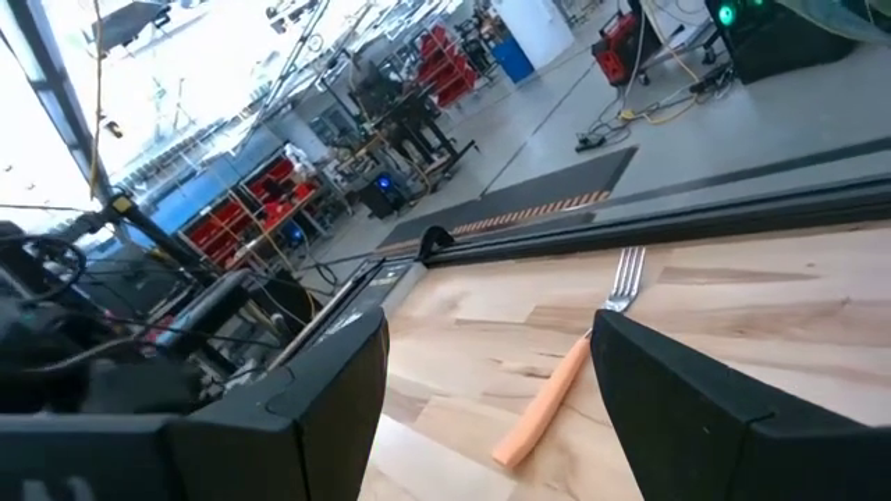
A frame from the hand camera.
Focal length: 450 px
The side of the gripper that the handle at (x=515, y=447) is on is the right.
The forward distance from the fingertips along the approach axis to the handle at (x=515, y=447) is 5.6 inches.
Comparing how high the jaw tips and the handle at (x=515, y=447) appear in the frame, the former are higher.
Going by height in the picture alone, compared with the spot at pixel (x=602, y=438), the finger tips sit higher.
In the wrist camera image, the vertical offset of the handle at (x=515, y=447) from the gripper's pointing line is 6.7 inches down.
